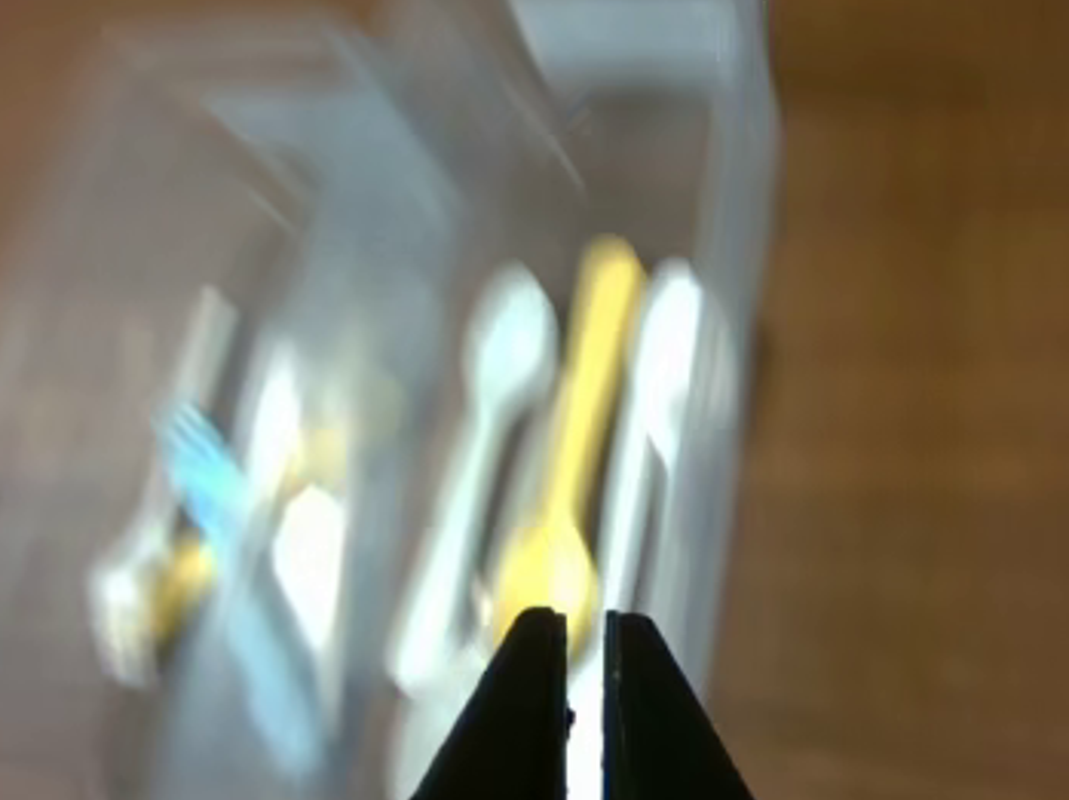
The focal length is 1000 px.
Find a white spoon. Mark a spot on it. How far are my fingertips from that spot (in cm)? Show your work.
Where the fingertips would meet: pixel (580, 656), depth ~ 9.5 cm
White spoon: pixel (513, 326), depth ~ 40.7 cm
Forward = object depth - fingertip depth = 40.7 - 9.5 = 31.2 cm
Right of the fingertips ~ -2.8 cm
Down from the fingertips ~ -2.0 cm
Straight-line distance = sqrt(forward**2 + right**2 + down**2) = sqrt(31.2**2 + (-2.8)**2 + (-2.0)**2) = 31.4 cm
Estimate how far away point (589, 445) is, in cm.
37.3
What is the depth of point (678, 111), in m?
0.425
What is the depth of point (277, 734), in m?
0.378
